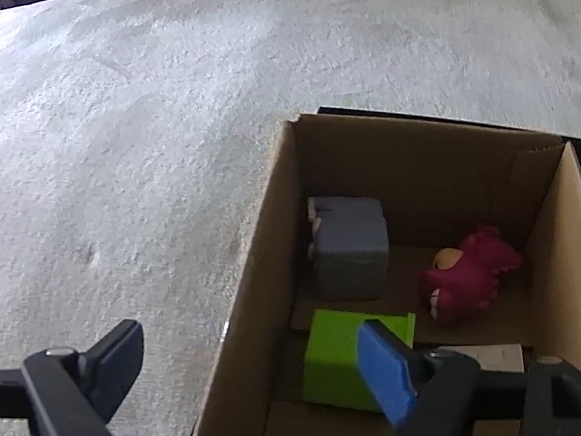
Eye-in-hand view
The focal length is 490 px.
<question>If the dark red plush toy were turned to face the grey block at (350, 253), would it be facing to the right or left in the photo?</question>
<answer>left</answer>
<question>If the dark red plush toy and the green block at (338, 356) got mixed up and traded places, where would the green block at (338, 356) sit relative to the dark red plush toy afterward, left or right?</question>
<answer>right</answer>
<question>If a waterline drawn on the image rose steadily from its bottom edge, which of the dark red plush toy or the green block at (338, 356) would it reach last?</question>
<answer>the dark red plush toy</answer>
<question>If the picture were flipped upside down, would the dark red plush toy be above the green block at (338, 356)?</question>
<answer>no</answer>
